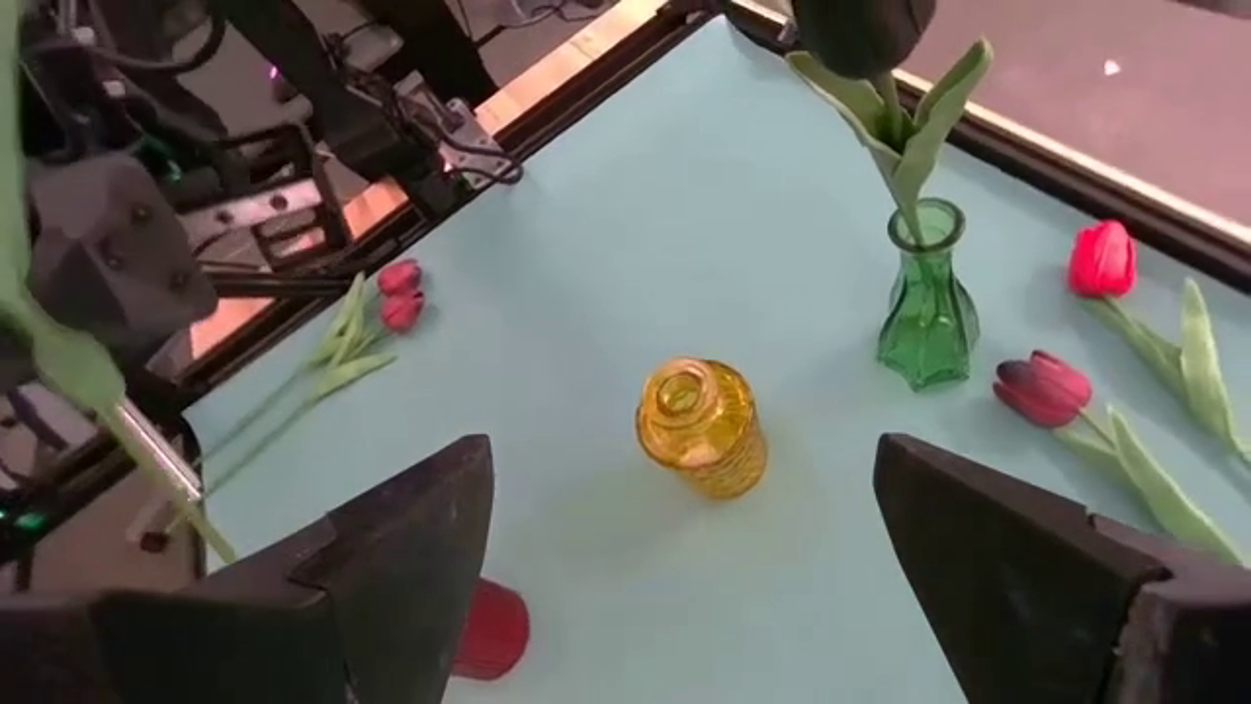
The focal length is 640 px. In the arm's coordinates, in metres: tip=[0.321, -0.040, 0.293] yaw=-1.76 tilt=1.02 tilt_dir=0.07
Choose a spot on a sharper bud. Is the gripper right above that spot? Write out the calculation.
Sharper bud: pixel (857, 32)
Where the gripper would land: (870, 683)
Error right in the picture ≈ 0.046 m (measured parallel to the ground, though from here the point appears left of the landing spot)
Error up in the picture ≈ 0.107 m
Picture right, in the arm's axes = (cos(yaw), sin(yaw)) = (cos(-1.76), sin(-1.76)) = (-0.188, -0.982)
Picture up, in the arm's axes = (-sin(yaw), cos(yaw)) = (0.982, -0.188)
Move = error right × picture right + error up × picture up = 0.046 × (-0.188, -0.982) + 0.107 × (0.982, -0.188) = (0.096, -0.065) m
New position = tip + move = (0.321, -0.040) + (0.096, -0.065) = (0.417, -0.105) m
Length of the move = √(0.096² + (-0.065)²) = 0.116 m
Lined up (within 0.02 m)? 0.116 ≥ 0.02, so no
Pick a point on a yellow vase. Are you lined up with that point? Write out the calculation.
Yellow vase: pixel (696, 423)
Where the gripper would land: (870, 683)
Error right in the picture ≈ -0.061 m
Error up in the picture ≈ 0.121 m
Picture right, in the arm's axes = (cos(yaw), sin(yaw)) = (cos(-1.76), sin(-1.76)) = (-0.188, -0.982)
Picture up, in the arm's axes = (-sin(yaw), cos(yaw)) = (0.982, -0.188)
Move = error right × picture right + error up × picture up = -0.061 × (-0.188, -0.982) + 0.121 × (0.982, -0.188) = (0.130, 0.037) m
New position = tip + move = (0.321, -0.040) + (0.130, 0.037) = (0.451, -0.003) m
Length of the move = √(0.130² + 0.037²) = 0.135 m
Lined up (within 0.02 m)? 0.135 ≥ 0.02, so no
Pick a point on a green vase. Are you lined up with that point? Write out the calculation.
Green vase: pixel (927, 339)
Where the gripper would land: (870, 683)
Error right in the picture ≈ 0.071 m
Error up in the picture ≈ 0.176 m
Picture right, in the arm's axes = (cos(yaw), sin(yaw)) = (cos(-1.76), sin(-1.76)) = (-0.188, -0.982)
Picture up, in the arm's axes = (-sin(yaw), cos(yaw)) = (0.982, -0.188)
Move = error right × picture right + error up × picture up = 0.071 × (-0.188, -0.982) + 0.176 × (0.982, -0.188) = (0.159, -0.103) m
New position = tip + move = (0.321, -0.040) + (0.159, -0.103) = (0.480, -0.143) m
Length of the move = √(0.159² + (-0.103)²) = 0.189 m
Lined up (within 0.02 m)? 0.189 ≥ 0.02, so no
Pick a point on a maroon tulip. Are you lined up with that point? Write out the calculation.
Maroon tulip: pixel (1040, 384)
Where the gripper would land: (870, 683)
Error right in the picture ≈ 0.124 m
Error up in the picture ≈ 0.142 m
Picture right, in the arm's axes = (cos(yaw), sin(yaw)) = (cos(-1.76), sin(-1.76)) = (-0.188, -0.982)
Picture up, in the arm's axes = (-sin(yaw), cos(yaw)) = (0.982, -0.188)
Move = error right × picture right + error up × picture up = 0.124 × (-0.188, -0.982) + 0.142 × (0.982, -0.188) = (0.116, -0.148) m
New position = tip + move = (0.321, -0.040) + (0.116, -0.148) = (0.437, -0.188) m
Length of the move = √(0.116² + (-0.148)²) = 0.188 m
Lined up (within 0.02 m)? 0.188 ≥ 0.02, so no
